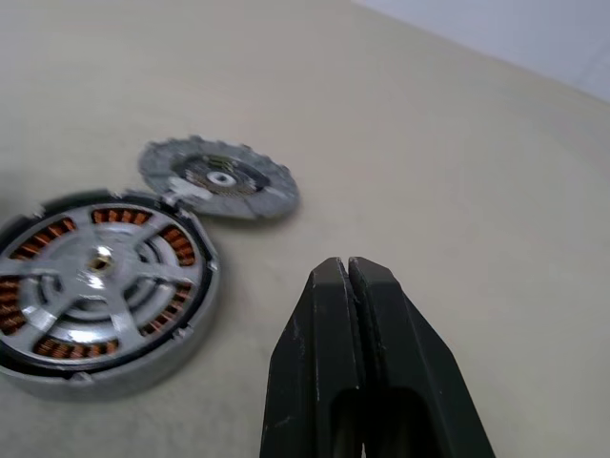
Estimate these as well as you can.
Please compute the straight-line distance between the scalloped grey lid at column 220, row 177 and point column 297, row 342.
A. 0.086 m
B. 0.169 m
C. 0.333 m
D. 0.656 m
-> B. 0.169 m
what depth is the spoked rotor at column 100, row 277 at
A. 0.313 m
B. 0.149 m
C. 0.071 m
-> B. 0.149 m
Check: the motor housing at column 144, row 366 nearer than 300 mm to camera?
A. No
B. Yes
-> B. Yes
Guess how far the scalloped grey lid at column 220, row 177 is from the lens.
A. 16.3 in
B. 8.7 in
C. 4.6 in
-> B. 8.7 in
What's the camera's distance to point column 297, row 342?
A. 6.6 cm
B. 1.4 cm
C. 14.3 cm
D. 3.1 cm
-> A. 6.6 cm
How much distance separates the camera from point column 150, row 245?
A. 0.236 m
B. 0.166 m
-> B. 0.166 m
